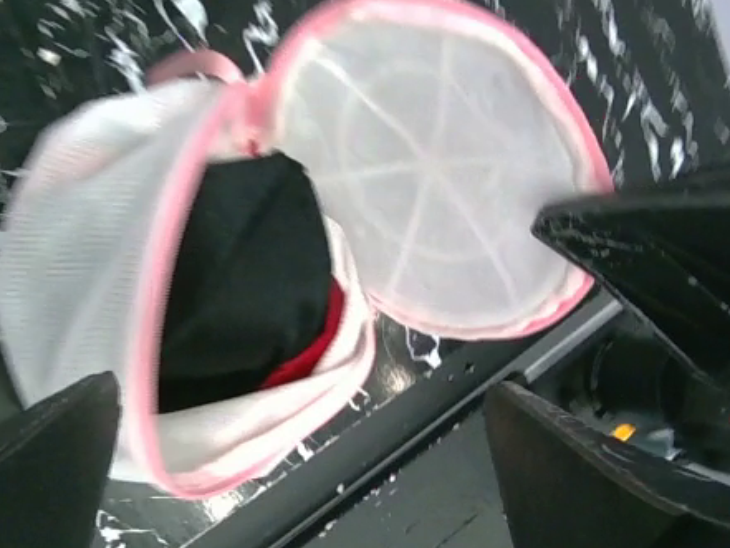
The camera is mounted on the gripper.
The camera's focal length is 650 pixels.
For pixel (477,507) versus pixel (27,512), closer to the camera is pixel (27,512).
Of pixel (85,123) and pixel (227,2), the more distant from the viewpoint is pixel (227,2).
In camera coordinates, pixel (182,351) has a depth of 0.247 m.
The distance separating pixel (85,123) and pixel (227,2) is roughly 0.148 m.
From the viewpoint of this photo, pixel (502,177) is 0.239 m away.
